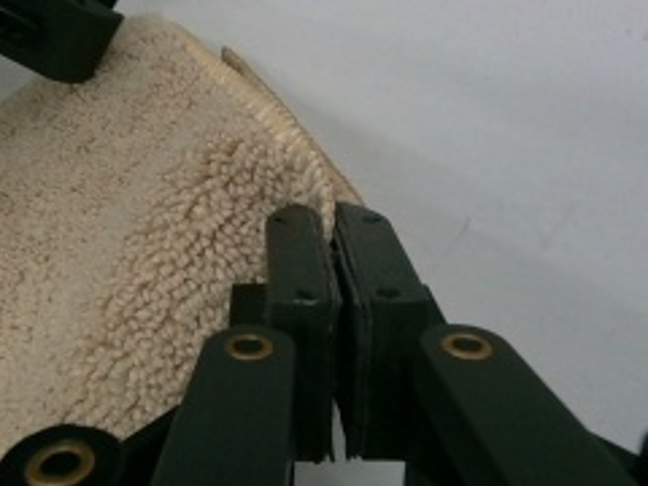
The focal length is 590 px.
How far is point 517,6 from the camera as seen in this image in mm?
182

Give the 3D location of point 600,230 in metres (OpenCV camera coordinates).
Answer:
(0.065, -0.003, 0.146)

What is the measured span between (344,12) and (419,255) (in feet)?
0.297

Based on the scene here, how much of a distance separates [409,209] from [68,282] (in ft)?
0.279

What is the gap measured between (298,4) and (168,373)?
14.5cm

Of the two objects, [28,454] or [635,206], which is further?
[635,206]

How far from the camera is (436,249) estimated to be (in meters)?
0.147

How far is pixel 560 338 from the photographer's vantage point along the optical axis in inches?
5.30

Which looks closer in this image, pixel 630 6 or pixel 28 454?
pixel 28 454

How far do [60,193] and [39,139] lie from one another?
0.033m

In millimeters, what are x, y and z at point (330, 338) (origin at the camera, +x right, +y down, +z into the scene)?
(1, 12, 78)

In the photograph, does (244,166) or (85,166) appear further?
(85,166)

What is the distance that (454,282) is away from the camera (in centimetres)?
14.3

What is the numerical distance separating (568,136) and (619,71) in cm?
2.7

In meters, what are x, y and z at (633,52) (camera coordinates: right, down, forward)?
(0.086, -0.053, 0.169)

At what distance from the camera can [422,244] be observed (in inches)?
5.84

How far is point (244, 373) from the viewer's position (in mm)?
64

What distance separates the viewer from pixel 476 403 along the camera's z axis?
0.061 meters

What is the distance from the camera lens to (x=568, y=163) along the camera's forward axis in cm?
15.5

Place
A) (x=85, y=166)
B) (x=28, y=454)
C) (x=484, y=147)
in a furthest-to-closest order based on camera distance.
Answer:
(x=484, y=147) → (x=85, y=166) → (x=28, y=454)

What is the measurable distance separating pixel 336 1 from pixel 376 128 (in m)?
0.056

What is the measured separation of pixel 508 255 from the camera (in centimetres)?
14.5

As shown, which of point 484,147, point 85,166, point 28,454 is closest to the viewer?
point 28,454
